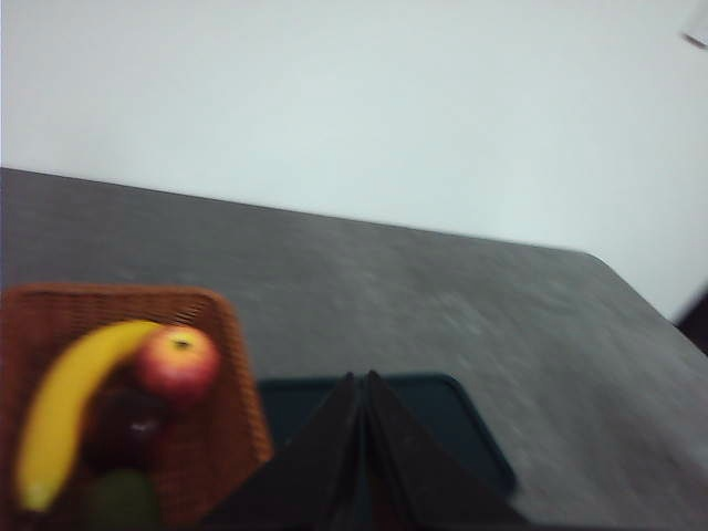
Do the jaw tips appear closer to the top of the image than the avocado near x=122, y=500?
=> Yes.
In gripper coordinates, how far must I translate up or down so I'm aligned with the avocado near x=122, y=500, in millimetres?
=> The gripper should go 183 millimetres down.
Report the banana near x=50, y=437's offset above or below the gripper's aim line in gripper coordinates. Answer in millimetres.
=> It's 164 millimetres down in the gripper's frame.
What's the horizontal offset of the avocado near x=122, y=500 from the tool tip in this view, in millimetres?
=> Estimate: 154 millimetres left.
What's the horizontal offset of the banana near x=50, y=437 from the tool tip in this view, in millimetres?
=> Estimate: 218 millimetres left.
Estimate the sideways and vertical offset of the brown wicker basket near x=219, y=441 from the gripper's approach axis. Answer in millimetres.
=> Shift 120 millimetres left and 213 millimetres down.
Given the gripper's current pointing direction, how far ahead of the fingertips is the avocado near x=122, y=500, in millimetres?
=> The avocado near x=122, y=500 is 145 millimetres ahead.
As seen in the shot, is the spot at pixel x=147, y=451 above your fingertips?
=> No.
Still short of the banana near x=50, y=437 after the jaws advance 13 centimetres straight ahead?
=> Yes.
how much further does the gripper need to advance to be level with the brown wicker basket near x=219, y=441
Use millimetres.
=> About 237 millimetres.
